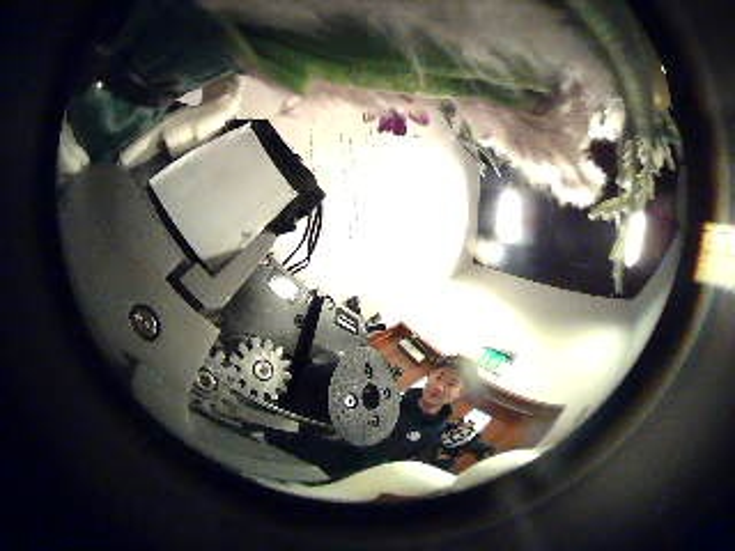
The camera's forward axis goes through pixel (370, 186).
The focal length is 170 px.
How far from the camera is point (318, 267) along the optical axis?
1017mm

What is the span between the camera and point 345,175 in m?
1.126

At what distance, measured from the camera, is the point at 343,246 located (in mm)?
1118

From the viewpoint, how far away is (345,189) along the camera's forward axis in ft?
3.697

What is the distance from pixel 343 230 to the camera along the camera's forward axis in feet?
3.675

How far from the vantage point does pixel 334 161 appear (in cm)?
107.9

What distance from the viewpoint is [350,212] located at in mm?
1149

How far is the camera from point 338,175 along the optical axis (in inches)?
43.29
